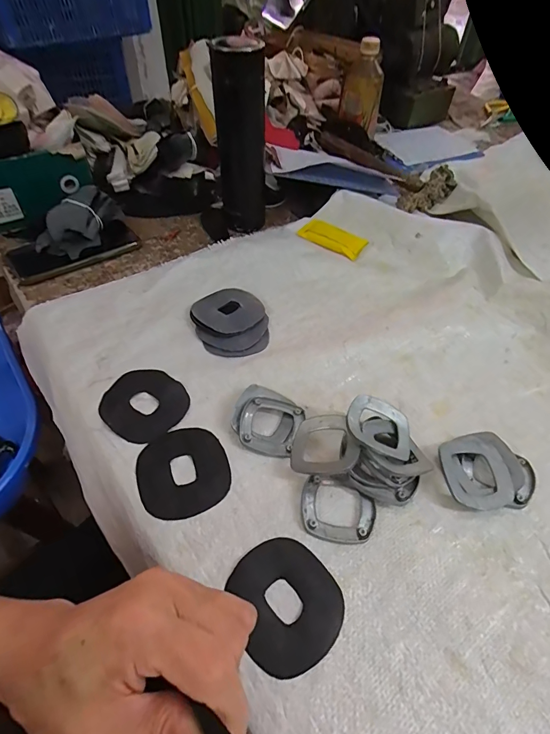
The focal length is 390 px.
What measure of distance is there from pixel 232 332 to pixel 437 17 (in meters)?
0.87

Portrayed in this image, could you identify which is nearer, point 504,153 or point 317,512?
point 317,512

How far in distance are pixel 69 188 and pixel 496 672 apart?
2.473 feet

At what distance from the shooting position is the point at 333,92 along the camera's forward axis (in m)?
0.77

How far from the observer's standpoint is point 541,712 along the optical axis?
0.825ft

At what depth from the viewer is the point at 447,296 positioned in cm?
50.8

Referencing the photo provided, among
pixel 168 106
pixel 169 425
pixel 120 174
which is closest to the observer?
pixel 169 425

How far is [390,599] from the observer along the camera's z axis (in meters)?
0.29

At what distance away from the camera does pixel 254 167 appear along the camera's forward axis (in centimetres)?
57.1

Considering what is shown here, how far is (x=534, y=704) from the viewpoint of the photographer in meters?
0.25

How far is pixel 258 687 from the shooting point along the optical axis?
254 millimetres

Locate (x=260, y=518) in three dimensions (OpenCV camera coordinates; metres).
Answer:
(-0.012, 0.125, 0.323)

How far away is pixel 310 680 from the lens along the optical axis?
25.7cm

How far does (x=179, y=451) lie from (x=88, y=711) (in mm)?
210

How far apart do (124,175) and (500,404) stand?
63.0cm

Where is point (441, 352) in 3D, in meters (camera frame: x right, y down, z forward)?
(0.191, -0.016, 0.450)

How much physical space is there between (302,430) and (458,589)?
0.17m

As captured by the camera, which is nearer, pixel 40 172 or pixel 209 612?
pixel 209 612

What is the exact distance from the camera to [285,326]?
1.556 feet

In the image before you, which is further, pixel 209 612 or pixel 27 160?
pixel 27 160

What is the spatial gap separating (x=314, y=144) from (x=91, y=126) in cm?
39.7

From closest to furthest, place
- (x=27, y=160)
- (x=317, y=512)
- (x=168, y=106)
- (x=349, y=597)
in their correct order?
(x=349, y=597) → (x=317, y=512) → (x=27, y=160) → (x=168, y=106)

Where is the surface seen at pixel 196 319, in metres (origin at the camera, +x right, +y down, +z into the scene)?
(-0.091, -0.055, 0.454)
